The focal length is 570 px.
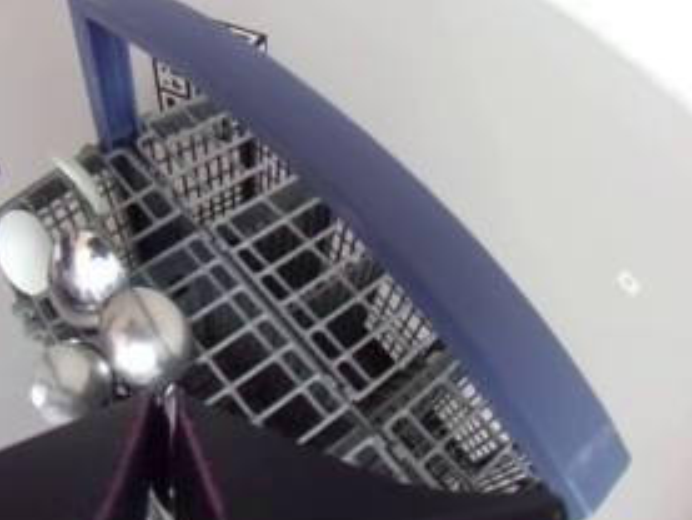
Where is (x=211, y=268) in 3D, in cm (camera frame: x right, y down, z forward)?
(-4.9, 0.3, 20.5)

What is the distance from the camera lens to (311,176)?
0.114 m

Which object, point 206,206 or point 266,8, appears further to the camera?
point 266,8

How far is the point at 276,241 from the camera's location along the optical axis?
221mm

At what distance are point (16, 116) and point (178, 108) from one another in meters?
0.239

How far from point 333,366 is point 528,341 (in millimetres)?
98

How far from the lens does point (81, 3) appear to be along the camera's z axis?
0.511 feet

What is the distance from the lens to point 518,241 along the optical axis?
392mm

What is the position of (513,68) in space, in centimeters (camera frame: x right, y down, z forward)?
(16.8, -17.4, 50.4)

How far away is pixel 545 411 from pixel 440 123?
37.5 cm

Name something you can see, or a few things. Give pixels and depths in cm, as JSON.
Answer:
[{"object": "spoon bowls", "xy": [113, 328], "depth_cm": 16.2}]

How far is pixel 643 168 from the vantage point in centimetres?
46.2

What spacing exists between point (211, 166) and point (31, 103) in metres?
0.271

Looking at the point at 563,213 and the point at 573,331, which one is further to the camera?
the point at 563,213

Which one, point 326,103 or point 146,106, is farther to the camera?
point 146,106

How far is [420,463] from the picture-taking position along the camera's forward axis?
0.176 meters

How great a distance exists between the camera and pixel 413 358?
0.198 meters

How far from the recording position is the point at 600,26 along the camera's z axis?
0.567 m
